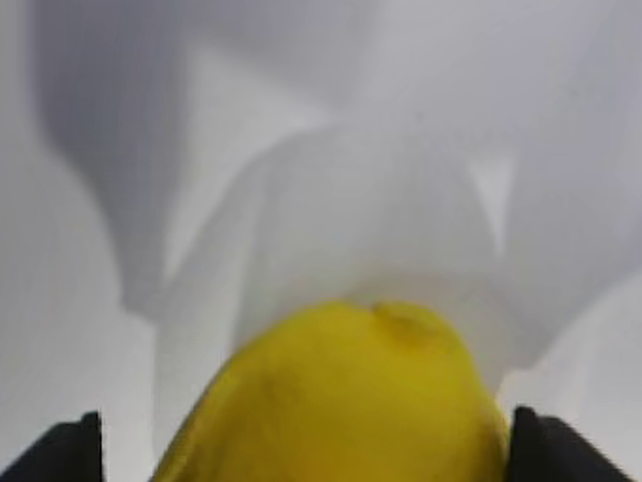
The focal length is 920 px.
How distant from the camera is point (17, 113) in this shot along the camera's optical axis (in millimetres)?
154

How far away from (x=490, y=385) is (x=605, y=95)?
0.048 m

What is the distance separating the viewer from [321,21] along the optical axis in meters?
0.143

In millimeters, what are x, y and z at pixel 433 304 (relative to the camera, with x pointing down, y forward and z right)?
(10, 148, 18)

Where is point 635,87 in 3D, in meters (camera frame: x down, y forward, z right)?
(-0.023, 0.140, 0.047)

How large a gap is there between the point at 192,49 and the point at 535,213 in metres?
0.060

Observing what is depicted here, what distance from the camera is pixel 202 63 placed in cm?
14.7

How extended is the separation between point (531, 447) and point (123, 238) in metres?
0.079

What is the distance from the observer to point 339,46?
0.143 metres

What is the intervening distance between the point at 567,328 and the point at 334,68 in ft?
0.180

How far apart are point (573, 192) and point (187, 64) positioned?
63 millimetres

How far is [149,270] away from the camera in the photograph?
0.156 meters

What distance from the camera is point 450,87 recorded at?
143 millimetres

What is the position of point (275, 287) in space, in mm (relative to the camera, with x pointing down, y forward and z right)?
(8, 152, -7)

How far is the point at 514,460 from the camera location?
11.5cm

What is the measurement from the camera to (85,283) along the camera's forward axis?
6.22 inches

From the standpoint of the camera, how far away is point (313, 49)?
5.66 inches

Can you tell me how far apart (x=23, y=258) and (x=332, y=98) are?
6.0cm
